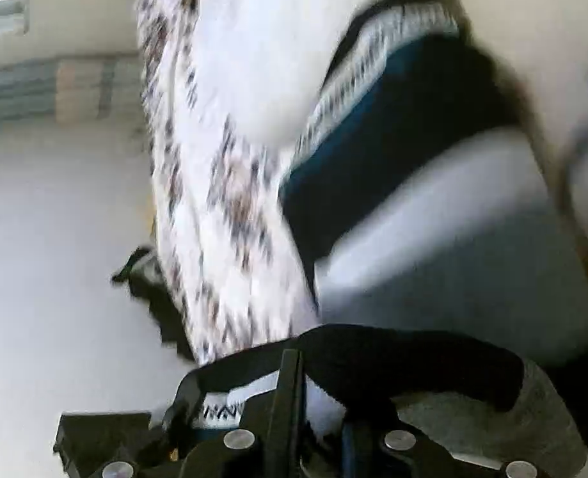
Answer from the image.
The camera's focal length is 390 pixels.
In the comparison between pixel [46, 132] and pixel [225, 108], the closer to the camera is pixel [225, 108].
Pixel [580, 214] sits 0.5 feet from the camera.
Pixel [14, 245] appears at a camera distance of 4.9 feet.
